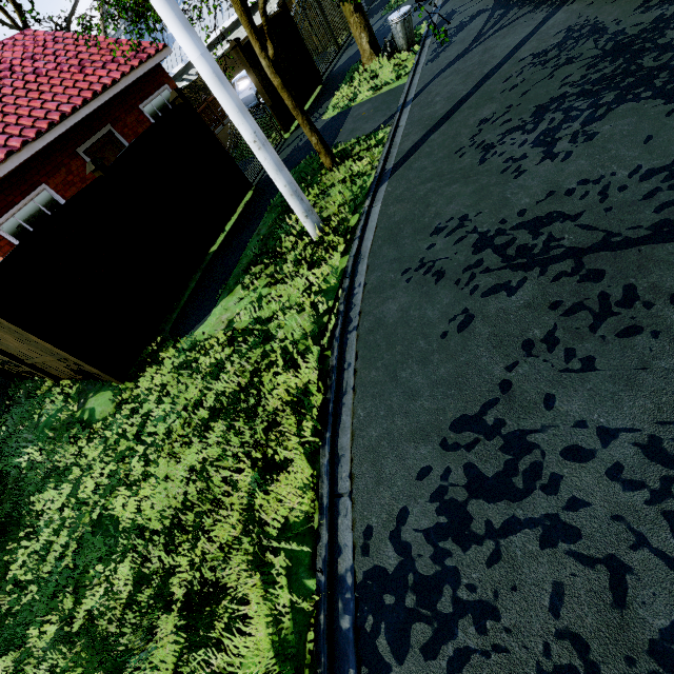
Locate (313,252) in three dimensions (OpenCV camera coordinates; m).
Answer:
(-0.39, -1.41, 5.59)

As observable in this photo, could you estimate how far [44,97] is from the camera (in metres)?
10.6

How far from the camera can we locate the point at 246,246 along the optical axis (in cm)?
720

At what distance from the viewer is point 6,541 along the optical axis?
5102 millimetres

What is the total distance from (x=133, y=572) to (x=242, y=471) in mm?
1446

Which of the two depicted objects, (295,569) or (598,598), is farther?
(295,569)

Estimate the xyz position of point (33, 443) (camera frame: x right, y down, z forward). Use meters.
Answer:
(-5.79, 2.04, 6.42)

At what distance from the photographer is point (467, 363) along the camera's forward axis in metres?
3.12

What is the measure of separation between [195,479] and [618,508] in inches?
148

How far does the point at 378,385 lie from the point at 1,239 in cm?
1143

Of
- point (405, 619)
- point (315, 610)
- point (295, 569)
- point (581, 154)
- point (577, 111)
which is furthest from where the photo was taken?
point (577, 111)

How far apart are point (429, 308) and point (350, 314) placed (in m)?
1.08

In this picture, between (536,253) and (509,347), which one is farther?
(536,253)

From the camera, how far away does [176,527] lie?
352cm

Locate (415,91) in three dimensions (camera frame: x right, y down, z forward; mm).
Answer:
(1866, -5849, 8016)

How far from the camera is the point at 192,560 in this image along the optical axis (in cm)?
328

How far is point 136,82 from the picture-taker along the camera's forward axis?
12.6m

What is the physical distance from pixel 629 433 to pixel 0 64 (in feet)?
64.2

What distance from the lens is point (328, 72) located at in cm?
1383

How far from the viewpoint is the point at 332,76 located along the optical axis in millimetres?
12984

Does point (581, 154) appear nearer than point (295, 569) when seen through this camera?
No

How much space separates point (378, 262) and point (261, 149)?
7.61 feet

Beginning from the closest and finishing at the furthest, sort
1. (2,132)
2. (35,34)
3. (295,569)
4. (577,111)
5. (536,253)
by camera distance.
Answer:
(295,569) < (536,253) < (577,111) < (2,132) < (35,34)
